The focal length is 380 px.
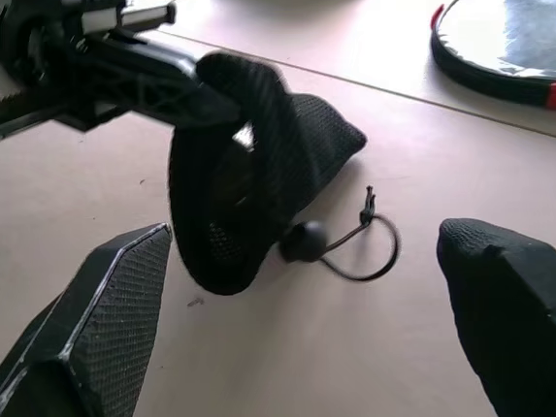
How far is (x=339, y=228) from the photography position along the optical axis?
0.674 feet

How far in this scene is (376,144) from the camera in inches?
9.67

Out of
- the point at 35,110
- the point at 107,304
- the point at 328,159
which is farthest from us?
the point at 328,159

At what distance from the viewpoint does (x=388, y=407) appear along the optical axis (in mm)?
142

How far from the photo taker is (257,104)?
12.4cm

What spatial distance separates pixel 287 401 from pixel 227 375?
2.7 centimetres

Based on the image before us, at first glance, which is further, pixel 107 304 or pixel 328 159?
pixel 328 159

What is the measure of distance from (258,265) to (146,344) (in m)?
0.082

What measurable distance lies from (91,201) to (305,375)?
0.605 feet

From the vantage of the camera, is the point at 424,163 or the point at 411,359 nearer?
the point at 411,359

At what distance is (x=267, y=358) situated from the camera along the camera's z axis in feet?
0.537

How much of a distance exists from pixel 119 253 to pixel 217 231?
8.6 centimetres

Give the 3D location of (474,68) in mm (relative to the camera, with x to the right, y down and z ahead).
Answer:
(130, -93, 259)

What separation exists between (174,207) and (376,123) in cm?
15.8

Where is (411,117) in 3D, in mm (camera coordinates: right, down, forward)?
(88, -60, 258)

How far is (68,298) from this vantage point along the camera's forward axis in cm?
6.4

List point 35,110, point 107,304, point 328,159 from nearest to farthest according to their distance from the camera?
1. point 107,304
2. point 35,110
3. point 328,159

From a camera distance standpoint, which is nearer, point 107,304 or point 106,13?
point 107,304

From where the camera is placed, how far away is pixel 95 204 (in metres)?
0.253

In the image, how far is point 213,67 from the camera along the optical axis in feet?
0.431

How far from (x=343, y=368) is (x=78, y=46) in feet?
0.546

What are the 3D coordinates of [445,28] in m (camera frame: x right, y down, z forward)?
(0.126, -0.135, 0.293)

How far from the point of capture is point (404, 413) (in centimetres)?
13.9
